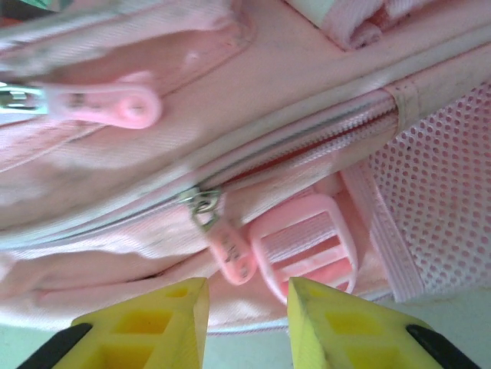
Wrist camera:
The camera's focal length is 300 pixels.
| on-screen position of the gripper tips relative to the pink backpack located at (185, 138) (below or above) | below |
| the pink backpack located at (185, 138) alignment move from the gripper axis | left: 2.0 centimetres, then up: 4.3 centimetres |
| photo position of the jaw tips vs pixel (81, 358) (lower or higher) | higher |
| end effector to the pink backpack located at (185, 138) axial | 2.2 centimetres |
